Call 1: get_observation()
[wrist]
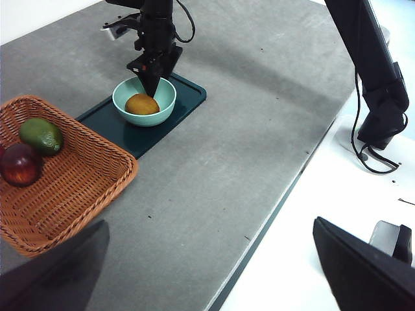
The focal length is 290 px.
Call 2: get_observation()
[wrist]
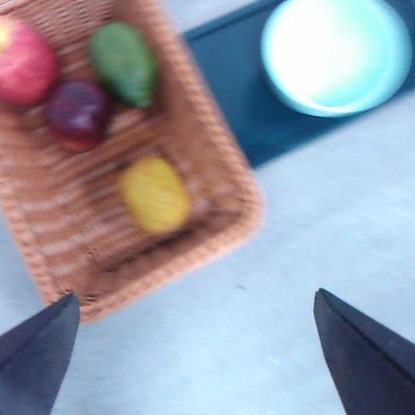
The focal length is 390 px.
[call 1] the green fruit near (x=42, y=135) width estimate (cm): 4.9
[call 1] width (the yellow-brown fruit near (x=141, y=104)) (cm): 5.9
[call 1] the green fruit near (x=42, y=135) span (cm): 7.6
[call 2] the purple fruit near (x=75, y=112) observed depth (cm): 33.6
